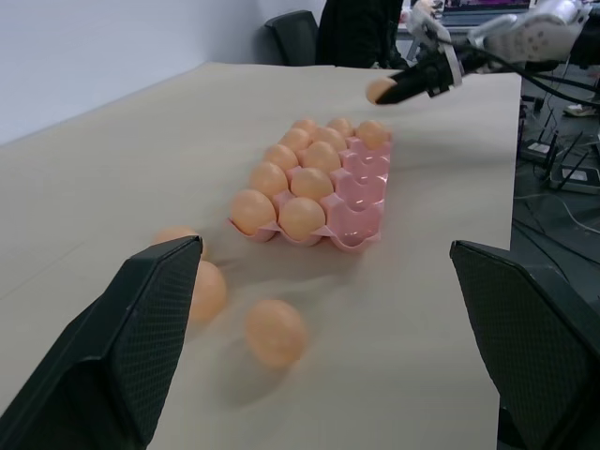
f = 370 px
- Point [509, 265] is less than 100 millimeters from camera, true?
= Yep.
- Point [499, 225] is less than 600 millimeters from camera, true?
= Yep.
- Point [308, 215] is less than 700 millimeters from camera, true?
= Yep.
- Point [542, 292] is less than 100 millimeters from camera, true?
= Yep.
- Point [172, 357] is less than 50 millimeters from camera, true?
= Nope.
